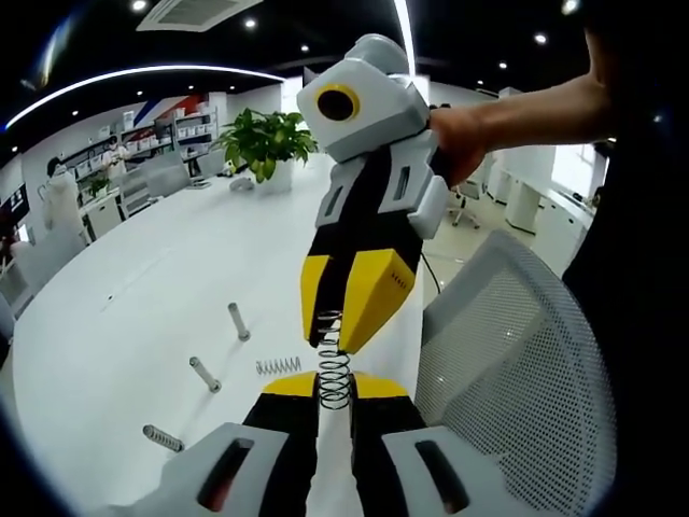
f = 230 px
> Point to a loose spring, then give the depth in meters. (Use "null" if it's out of view.)
279,366, 0.245 m
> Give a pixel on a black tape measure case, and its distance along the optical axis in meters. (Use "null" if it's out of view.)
null
